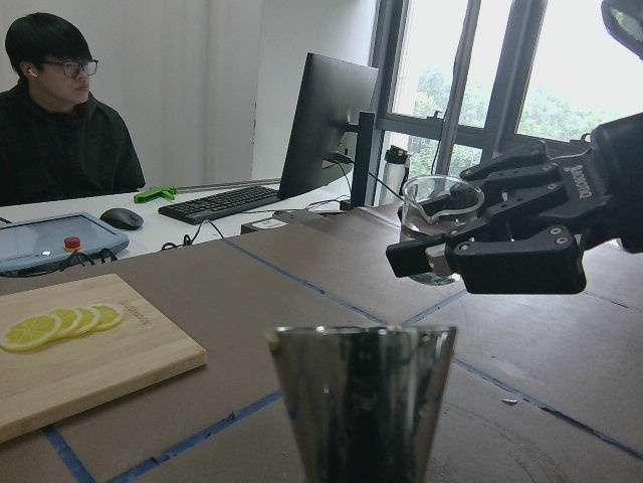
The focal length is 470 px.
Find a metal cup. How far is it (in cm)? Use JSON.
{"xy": [363, 387], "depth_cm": 13.5}
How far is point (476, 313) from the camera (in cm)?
70.5
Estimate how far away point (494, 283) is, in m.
0.243
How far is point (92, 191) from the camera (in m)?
1.568
